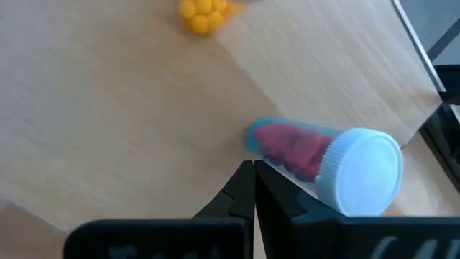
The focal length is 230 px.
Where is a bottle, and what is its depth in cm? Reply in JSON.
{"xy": [327, 162], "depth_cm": 7.1}
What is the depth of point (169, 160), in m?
0.114
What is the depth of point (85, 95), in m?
0.098
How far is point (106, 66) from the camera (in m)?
0.098
